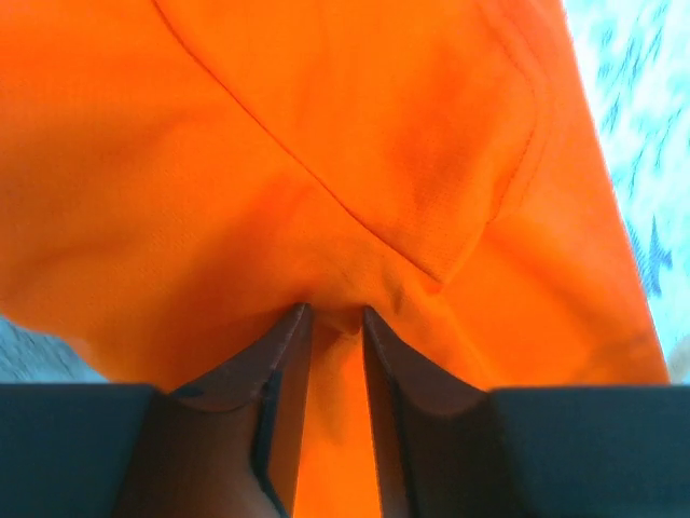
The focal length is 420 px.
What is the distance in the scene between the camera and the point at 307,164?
0.452 ft

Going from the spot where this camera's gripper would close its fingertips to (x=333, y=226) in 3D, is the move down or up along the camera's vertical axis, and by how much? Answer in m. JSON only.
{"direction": "up", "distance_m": 0.030}

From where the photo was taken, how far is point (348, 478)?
17.0 cm

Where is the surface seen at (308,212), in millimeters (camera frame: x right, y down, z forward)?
(-9, -17, 139)

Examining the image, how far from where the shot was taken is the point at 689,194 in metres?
0.250

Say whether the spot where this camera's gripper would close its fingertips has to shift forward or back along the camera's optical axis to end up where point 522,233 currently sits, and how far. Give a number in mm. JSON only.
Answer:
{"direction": "forward", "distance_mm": 24}

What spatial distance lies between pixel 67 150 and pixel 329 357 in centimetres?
10.4

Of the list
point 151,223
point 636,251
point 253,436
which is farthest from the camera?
point 636,251

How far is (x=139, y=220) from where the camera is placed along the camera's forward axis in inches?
4.64

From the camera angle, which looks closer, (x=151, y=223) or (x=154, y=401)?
(x=154, y=401)

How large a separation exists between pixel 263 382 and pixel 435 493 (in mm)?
37

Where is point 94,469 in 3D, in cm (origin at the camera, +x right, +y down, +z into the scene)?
(-1.7, 1.5, 3.0)

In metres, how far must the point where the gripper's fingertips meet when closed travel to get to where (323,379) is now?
0.027

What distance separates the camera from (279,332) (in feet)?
0.367

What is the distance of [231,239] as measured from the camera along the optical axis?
13.0 cm

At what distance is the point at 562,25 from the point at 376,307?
12.8 cm

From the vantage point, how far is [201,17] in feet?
0.370

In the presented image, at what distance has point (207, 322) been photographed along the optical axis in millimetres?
135

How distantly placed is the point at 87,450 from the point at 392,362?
2.70 inches

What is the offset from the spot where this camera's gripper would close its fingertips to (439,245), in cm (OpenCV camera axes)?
(3.8, -2.4, 0.3)

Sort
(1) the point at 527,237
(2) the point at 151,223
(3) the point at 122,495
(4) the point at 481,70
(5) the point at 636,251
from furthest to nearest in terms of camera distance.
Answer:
(5) the point at 636,251 > (1) the point at 527,237 > (4) the point at 481,70 > (2) the point at 151,223 > (3) the point at 122,495

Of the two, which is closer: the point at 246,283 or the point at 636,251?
the point at 246,283

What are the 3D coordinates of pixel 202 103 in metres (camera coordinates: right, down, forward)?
(-0.038, -0.046, 0.120)

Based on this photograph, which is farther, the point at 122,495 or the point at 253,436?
the point at 253,436

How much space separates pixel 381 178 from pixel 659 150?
18.1 cm

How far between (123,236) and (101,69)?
0.043m

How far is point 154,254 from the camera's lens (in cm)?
12.2
